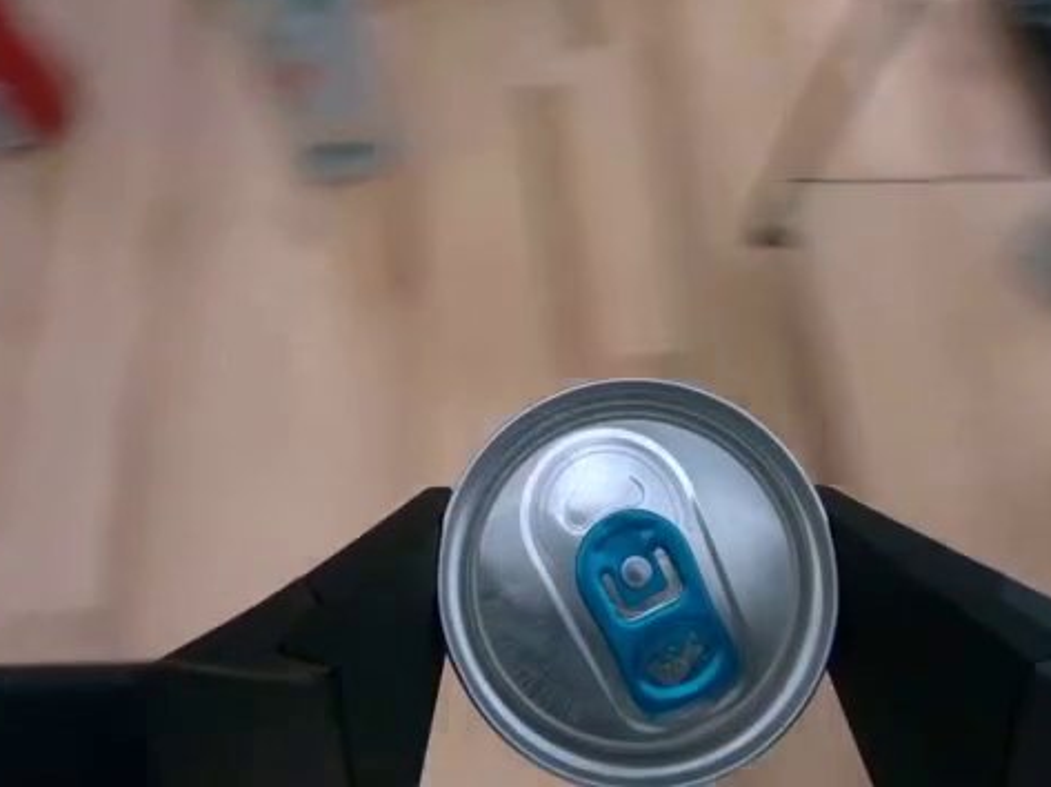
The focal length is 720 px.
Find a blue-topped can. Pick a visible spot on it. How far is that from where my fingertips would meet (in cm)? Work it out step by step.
Where the fingertips would meet: pixel (638, 514), depth ≈ 10.9 cm
Blue-topped can: pixel (641, 556), depth ≈ 9.2 cm
Ahead = object depth - fingertip depth = 9.2 - 10.9 = -1.7 cm
Right of the fingertips ≈ -0.1 cm
Down from the fingertips ≈ 0.3 cm
Total distance = sqrt(ahead^2 + right^2 + down^2) = sqrt((-1.7)^2 + (-0.1)^2 + 0.3^2) = 1.7 cm
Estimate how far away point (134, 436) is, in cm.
32.7
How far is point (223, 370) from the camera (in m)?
0.342
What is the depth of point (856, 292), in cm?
33.7
